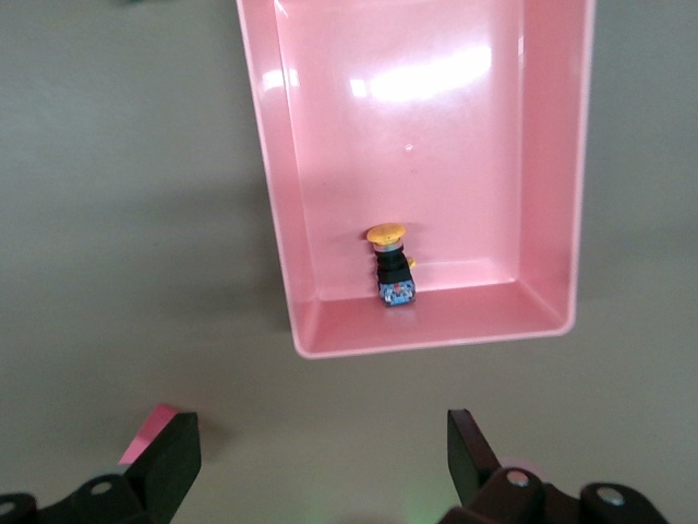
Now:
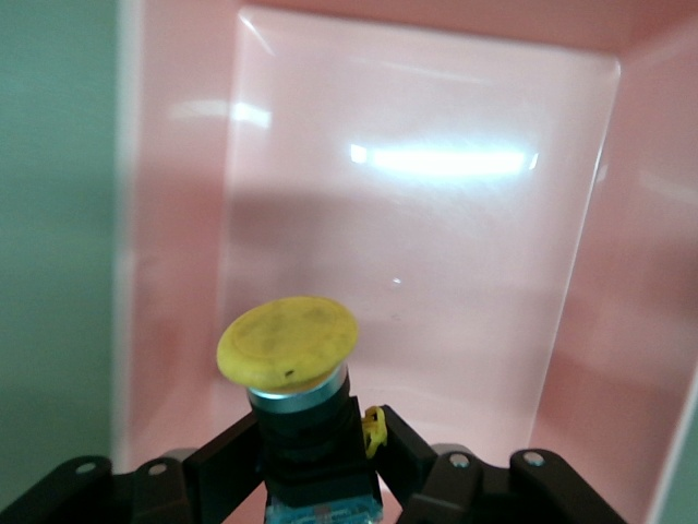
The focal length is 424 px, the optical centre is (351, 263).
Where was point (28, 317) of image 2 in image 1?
[184, 234]
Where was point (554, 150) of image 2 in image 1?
[491, 34]
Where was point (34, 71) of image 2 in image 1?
[154, 72]
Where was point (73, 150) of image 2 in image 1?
[188, 116]
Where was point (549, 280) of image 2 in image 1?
[508, 123]
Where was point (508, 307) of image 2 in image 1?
[486, 148]
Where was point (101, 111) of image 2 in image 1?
[200, 87]
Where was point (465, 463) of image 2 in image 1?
on the gripper
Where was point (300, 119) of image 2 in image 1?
[324, 58]
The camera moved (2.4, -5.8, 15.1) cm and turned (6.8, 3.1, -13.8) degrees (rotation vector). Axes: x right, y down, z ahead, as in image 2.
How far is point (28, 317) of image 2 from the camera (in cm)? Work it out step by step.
Match in image 1: (184, 234)
Lens distortion: small
With the camera's turn undone = (184, 234) rotated by (-6.8, -3.1, 13.8) degrees = (164, 241)
Shift in x = 164 - 28 = 136 px
Pixels from centre = 164 - 351 = -187 px
Depth = (focal length * move right - pixels from centre * move ahead) / shift = (424 * 2.4 - (-187) * 15.1) / 136 = (1017.6 - (-2823.7)) / 136 = 3841.3 / 136 = 28.2 cm
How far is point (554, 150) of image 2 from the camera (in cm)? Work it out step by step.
Match in image 1: (491, 34)
Lens distortion: small
With the camera's turn undone = (491, 34) rotated by (-6.8, -3.1, 13.8) degrees = (501, 132)
Shift in x = 501 - 554 = -53 px
Pixels from centre = 501 - 351 = 150 px
Depth = (focal length * move right - pixels from centre * move ahead) / shift = (424 * 2.4 - 150 * 15.1) / (-53) = (1017.6 - 2265) / (-53) = -1247.4 / (-53) = 23.5 cm
